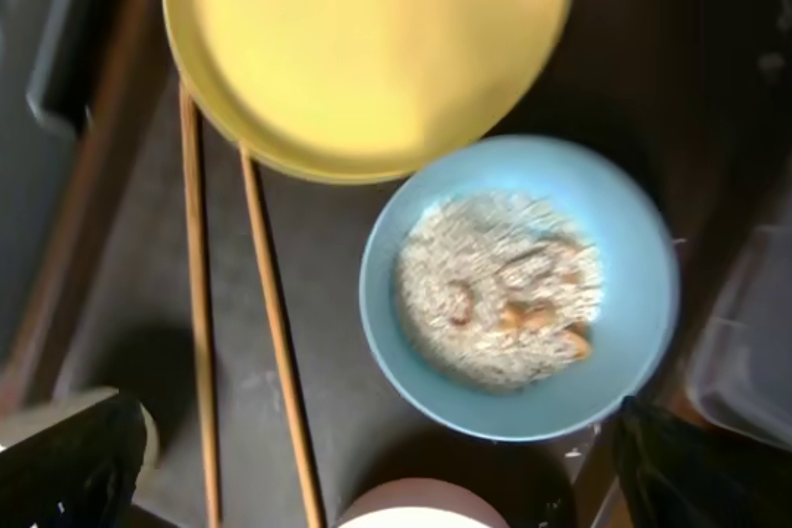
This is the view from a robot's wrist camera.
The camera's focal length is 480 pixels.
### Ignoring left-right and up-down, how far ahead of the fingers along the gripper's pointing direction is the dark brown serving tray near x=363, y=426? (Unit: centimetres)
roughly 11.6 cm

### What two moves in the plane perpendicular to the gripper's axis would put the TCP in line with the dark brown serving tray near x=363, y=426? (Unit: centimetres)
left 0.6 cm / down 10.8 cm

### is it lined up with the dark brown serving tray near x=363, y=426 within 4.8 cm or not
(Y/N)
N

